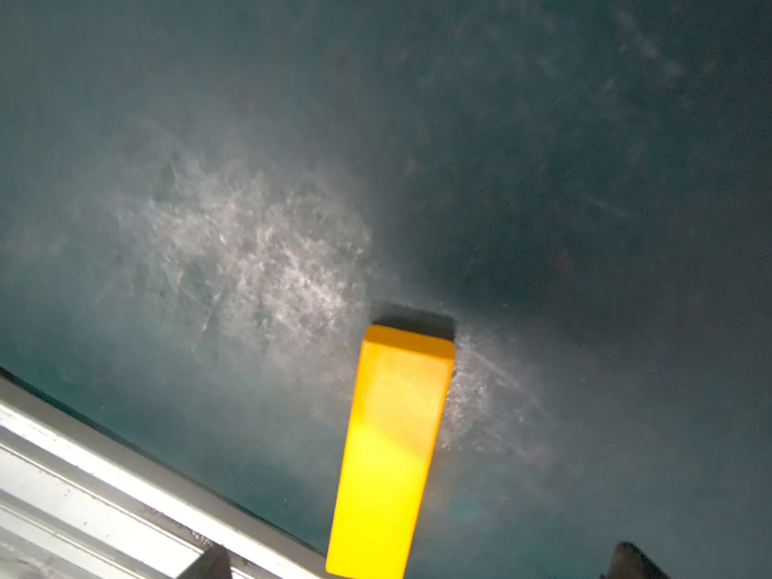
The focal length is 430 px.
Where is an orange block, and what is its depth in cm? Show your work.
Pixel: (395, 458)
Edge pixels: (346, 439), (434, 453)
Size in pixels = √((434 − 346)² + (453 − 439)²) = 89 px
Real size ≈ 3.0 cm
Depth = focal length × real size / size in pixels = 430 × 3.0 / 89 = 14.5 cm
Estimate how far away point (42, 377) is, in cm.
16.3
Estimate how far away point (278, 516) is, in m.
0.178
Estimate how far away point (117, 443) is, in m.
0.171
